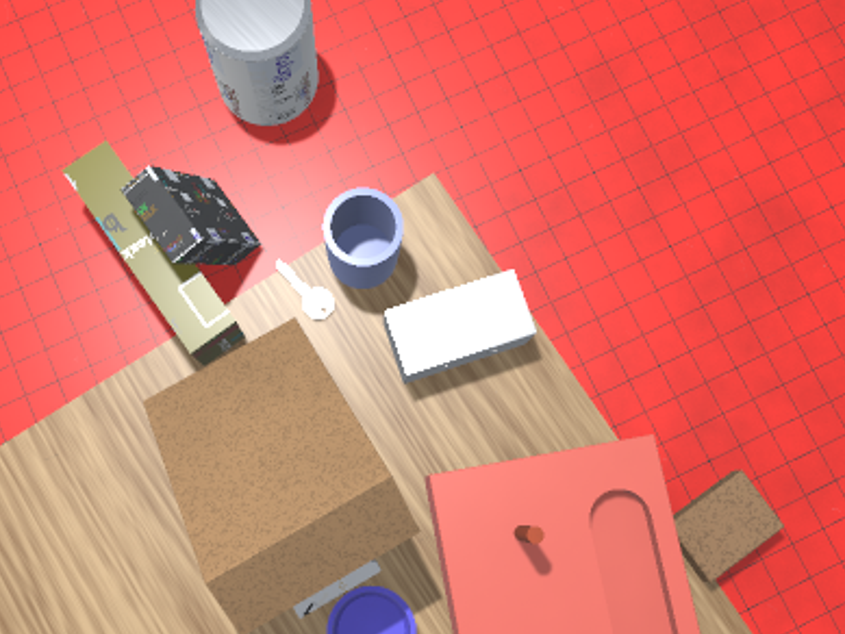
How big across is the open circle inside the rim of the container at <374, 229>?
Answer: About 38 millimeters.
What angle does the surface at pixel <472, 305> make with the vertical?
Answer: About 90 deg.
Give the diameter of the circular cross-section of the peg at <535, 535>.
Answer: About 9 millimeters.
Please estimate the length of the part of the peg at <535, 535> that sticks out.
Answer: About 53 millimeters.
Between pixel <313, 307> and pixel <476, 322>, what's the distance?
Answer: About 108 millimeters.
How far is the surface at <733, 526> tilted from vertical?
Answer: About 90 deg.
